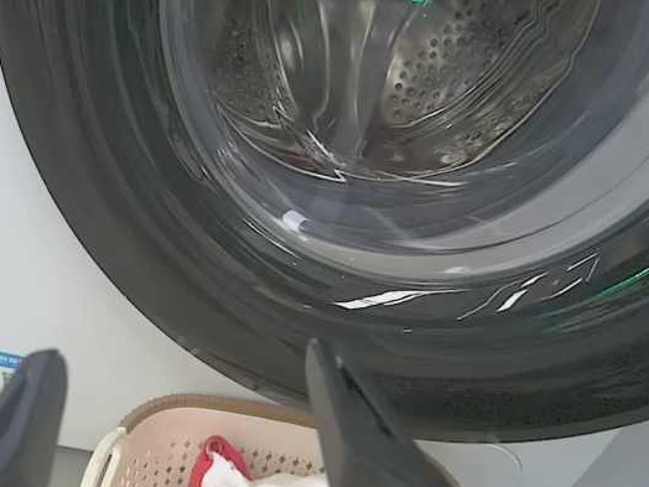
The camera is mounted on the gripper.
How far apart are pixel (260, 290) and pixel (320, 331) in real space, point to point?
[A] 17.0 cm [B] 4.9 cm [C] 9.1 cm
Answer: B
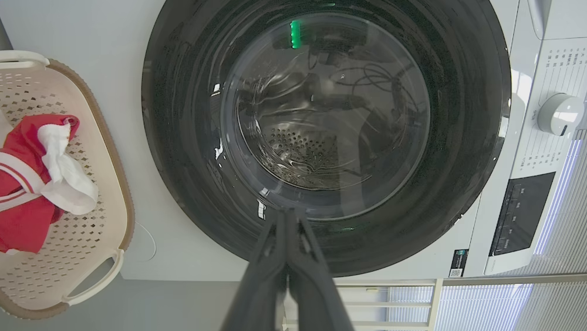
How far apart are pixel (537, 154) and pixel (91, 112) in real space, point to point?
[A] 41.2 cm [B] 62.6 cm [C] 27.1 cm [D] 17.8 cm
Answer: B
